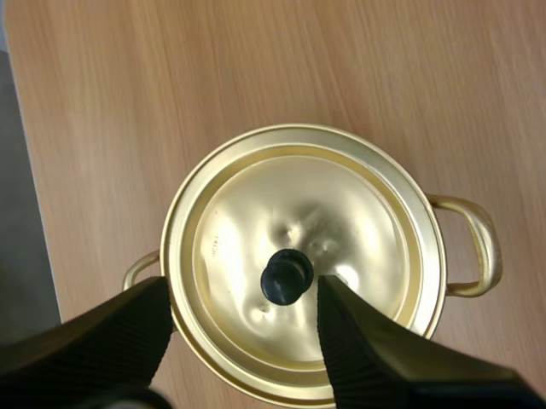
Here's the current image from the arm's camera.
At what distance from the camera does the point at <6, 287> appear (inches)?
54.4 in

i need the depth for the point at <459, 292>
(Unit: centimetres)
17.6 cm

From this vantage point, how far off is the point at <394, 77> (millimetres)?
253 mm

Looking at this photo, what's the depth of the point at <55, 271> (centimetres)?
33.9 cm

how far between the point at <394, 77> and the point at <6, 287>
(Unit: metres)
1.733 m

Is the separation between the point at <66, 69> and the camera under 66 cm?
yes

